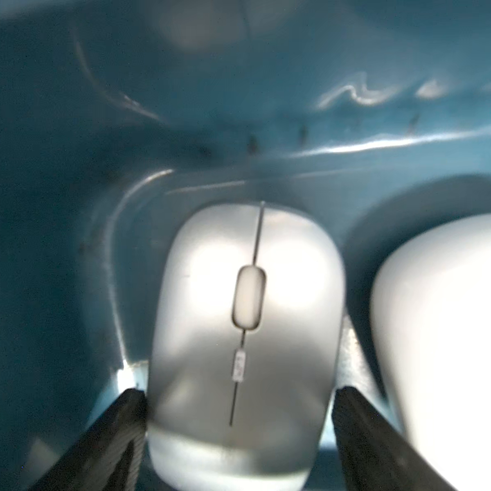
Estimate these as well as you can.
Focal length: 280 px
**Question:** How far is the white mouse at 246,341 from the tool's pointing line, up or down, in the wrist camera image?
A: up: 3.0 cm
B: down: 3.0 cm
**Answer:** A: up: 3.0 cm

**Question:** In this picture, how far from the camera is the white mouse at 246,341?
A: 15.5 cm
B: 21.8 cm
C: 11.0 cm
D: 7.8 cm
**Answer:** D: 7.8 cm

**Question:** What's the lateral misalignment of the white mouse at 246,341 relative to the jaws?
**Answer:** right: 0.3 cm

